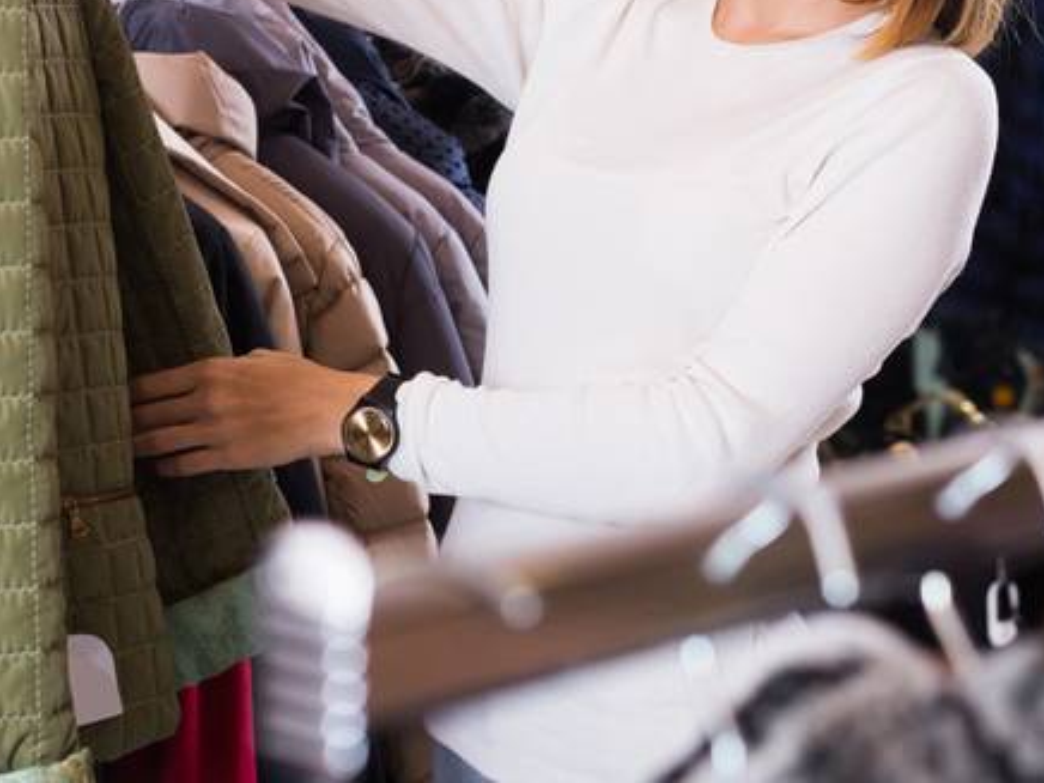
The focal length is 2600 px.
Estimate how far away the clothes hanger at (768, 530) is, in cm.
78.5
